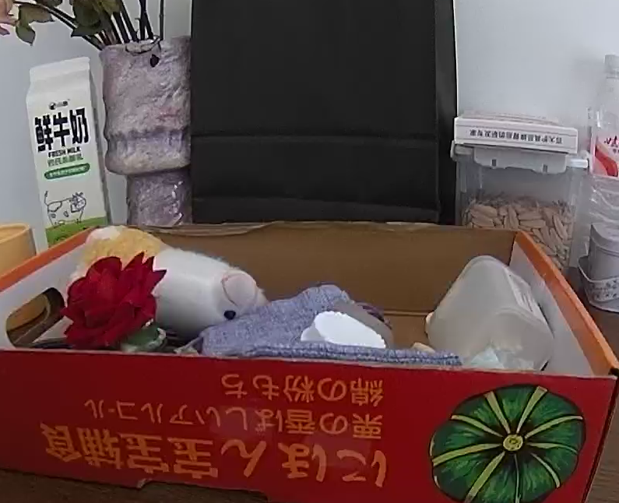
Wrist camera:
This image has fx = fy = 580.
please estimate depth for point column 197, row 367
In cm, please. approximately 20.6 cm
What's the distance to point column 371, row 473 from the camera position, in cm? approximately 20.9 cm
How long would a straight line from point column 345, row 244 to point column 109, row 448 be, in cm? approximately 23.8 cm
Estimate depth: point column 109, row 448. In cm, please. approximately 22.7 cm
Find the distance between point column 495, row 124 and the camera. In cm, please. approximately 42.8 cm
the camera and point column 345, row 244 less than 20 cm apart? no
